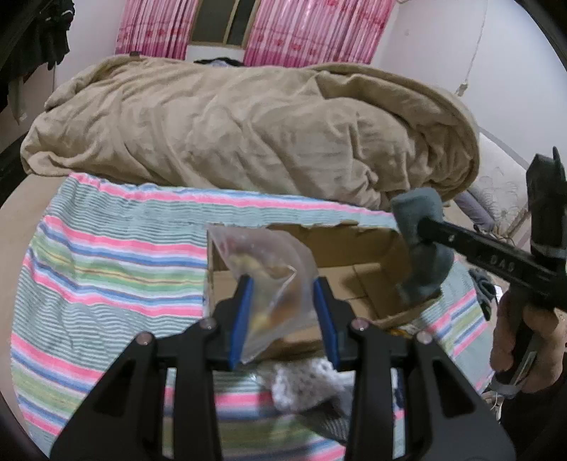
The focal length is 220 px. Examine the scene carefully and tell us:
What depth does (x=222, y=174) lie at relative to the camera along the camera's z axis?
34.1cm

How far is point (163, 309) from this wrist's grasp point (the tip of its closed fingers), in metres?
0.15

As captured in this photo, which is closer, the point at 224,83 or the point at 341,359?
the point at 341,359

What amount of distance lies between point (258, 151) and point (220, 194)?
0.10 m

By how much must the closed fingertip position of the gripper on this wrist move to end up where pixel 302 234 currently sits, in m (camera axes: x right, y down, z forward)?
(0.023, -0.030, 0.110)

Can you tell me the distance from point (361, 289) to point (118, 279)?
31.0 centimetres

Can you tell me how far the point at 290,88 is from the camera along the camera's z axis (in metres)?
0.45

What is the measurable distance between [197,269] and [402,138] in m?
0.44

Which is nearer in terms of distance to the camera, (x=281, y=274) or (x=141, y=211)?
(x=281, y=274)

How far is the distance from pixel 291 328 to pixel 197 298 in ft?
0.45

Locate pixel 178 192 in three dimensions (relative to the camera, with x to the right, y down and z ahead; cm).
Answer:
(-15.1, -5.5, 28.8)

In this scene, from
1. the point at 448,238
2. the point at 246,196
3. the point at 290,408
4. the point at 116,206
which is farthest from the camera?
the point at 246,196

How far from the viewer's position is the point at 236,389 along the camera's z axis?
14.8 centimetres

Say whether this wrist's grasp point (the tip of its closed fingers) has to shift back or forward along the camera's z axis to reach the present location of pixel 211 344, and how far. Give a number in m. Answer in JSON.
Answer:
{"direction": "back", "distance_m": 0.060}

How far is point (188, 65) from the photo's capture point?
46.5 cm

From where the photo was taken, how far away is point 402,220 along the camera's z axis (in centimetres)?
20.0

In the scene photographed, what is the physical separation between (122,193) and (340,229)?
0.990 ft

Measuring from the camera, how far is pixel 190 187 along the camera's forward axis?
12.85 inches

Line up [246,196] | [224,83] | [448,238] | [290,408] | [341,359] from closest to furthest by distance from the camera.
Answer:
[341,359] → [290,408] → [448,238] → [246,196] → [224,83]

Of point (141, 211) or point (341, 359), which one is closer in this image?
point (341, 359)

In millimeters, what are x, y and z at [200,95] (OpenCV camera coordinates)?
(-181, -297, 388)

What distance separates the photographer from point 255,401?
0.472ft

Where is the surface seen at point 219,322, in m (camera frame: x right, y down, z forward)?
(-0.026, 0.038, 0.082)

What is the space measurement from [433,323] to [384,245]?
15.4 centimetres

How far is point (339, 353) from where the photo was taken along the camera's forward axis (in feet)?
0.22

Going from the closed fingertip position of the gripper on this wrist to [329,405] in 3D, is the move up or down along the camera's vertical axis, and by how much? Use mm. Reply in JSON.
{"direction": "down", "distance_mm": 102}

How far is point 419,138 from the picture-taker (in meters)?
0.39
